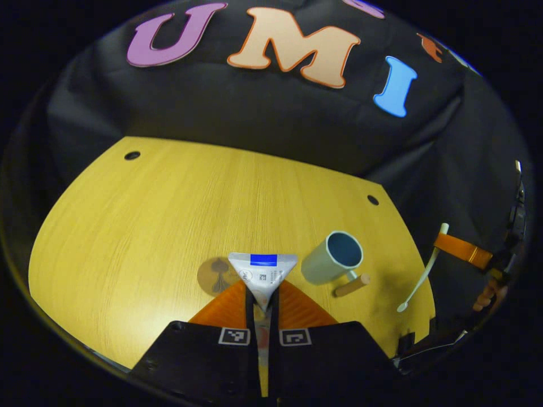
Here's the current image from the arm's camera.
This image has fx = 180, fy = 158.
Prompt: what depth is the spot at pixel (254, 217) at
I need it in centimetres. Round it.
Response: roughly 39 cm

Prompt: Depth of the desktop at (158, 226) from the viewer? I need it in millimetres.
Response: roughly 296 mm

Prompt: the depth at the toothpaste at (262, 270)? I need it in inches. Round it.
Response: roughly 5 in

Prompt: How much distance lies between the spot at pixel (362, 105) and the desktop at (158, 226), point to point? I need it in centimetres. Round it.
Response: roughly 66 cm

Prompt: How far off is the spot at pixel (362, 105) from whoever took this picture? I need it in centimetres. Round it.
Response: roughly 44 cm

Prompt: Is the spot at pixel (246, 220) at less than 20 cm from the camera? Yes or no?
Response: no

